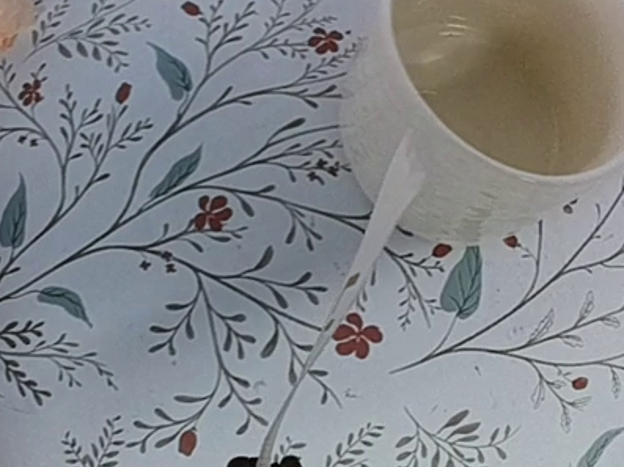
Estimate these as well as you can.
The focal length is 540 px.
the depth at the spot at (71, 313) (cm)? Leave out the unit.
20.6
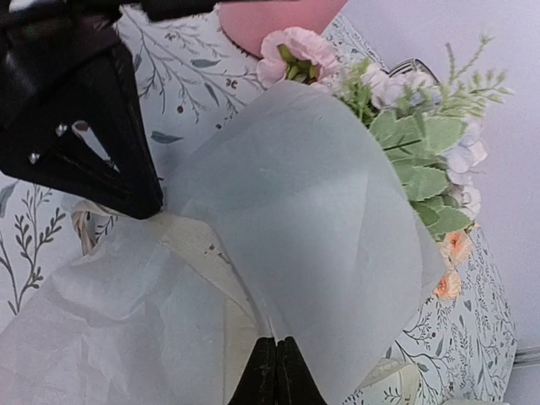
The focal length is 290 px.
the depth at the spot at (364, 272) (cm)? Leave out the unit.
14.7
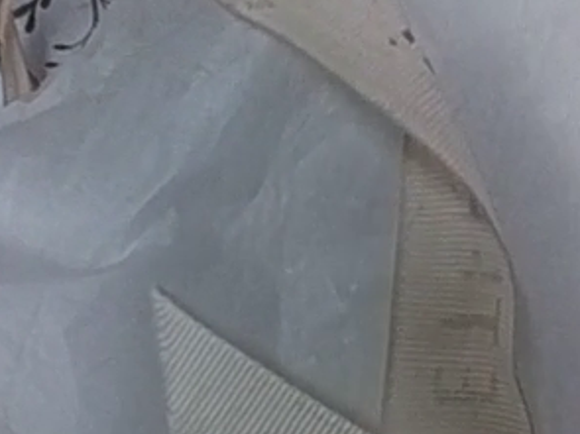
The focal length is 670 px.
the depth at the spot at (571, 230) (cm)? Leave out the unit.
9.6
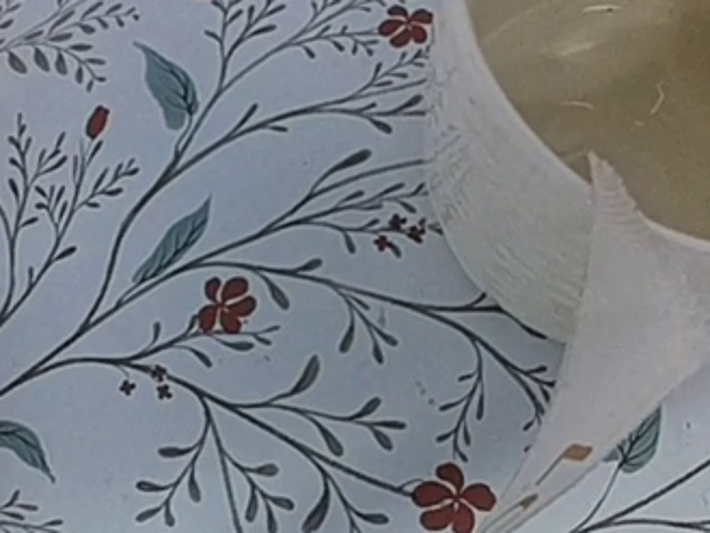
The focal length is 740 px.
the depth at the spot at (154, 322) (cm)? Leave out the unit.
19.0
